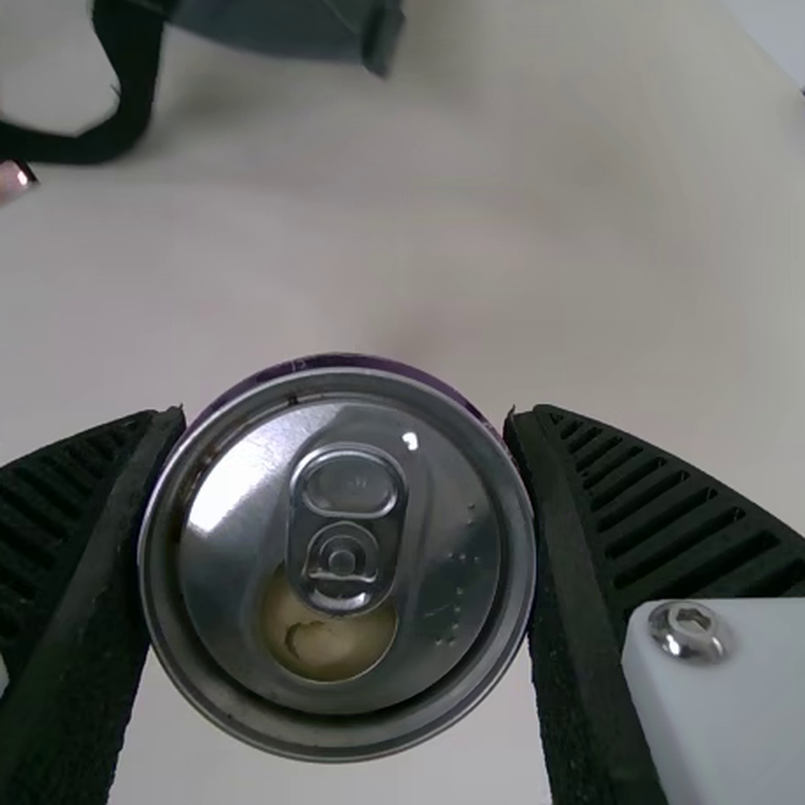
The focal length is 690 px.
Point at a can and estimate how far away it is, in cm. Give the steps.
Location: (336, 540)
Opposite edges: (336, 355), (336, 761)
Size in the image = 761 − 355 = 406 px
Real size ≈ 5.5 cm
Depth = focal length × real size ÷ size in the image = 690 × 5.5 ÷ 406 = 9.3 cm
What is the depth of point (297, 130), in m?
0.359
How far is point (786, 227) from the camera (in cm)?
37.2
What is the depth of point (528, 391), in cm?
33.8
